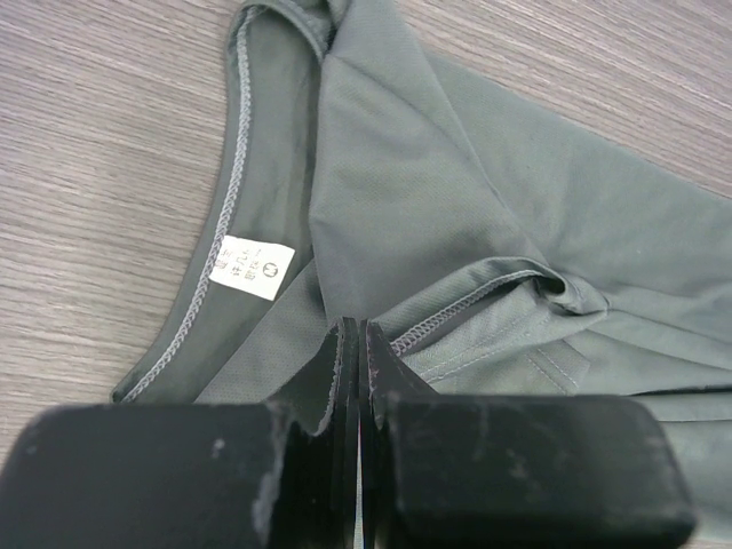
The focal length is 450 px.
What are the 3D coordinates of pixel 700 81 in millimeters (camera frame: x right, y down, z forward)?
(204, -120, 272)

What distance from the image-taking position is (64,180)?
0.18 m

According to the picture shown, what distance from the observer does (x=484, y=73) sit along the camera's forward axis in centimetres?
22.9

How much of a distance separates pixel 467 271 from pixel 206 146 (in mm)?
131

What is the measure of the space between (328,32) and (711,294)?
0.27m

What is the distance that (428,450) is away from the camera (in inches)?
1.26

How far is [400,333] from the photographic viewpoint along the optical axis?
8.33 inches

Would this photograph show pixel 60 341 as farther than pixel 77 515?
Yes

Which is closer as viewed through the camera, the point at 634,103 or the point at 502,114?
the point at 502,114

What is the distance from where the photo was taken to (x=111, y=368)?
18.5cm

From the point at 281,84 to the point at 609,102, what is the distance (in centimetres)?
18.4

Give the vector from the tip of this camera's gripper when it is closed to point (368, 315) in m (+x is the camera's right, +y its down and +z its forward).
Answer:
(0.004, 0.000, 0.062)

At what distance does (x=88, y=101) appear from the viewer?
0.18 m

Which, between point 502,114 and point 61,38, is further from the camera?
point 502,114

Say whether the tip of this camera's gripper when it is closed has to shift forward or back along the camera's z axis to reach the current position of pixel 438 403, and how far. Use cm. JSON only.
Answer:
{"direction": "back", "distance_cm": 11.5}

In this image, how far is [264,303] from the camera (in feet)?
0.66

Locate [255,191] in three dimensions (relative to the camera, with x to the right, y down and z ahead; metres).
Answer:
(-0.049, -0.038, 0.198)

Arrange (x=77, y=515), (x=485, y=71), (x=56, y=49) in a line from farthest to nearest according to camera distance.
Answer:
(x=485, y=71) > (x=56, y=49) > (x=77, y=515)

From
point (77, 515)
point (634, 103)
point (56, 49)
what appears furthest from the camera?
point (634, 103)

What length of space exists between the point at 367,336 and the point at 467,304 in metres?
0.10

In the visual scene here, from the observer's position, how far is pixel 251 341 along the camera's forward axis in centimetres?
19.9

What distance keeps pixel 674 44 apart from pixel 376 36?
192 millimetres

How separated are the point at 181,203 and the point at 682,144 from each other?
286 mm

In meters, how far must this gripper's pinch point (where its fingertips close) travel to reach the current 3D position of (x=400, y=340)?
0.06

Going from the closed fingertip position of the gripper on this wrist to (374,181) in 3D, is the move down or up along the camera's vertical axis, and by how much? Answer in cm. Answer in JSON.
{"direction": "up", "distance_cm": 6.2}

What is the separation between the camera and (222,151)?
19.4cm

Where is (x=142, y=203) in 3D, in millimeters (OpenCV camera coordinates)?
(-94, -31, 186)
